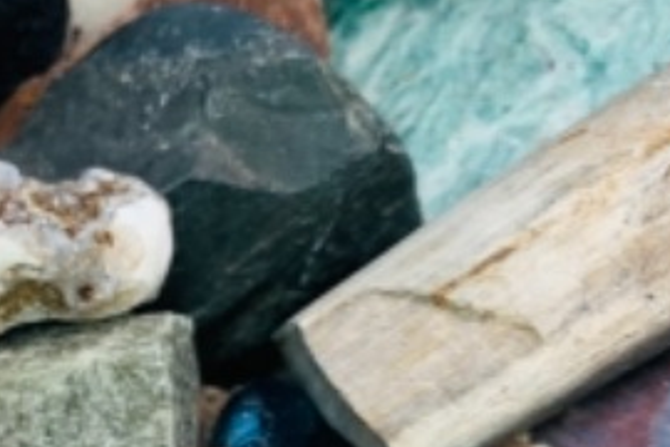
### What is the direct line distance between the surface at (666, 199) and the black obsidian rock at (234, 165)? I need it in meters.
0.049 m

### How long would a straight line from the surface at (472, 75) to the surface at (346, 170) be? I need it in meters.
0.040 m

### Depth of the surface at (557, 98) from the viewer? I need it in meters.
0.423 m

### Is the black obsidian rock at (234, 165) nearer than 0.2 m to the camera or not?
no

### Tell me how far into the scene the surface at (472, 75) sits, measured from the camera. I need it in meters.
0.433 m

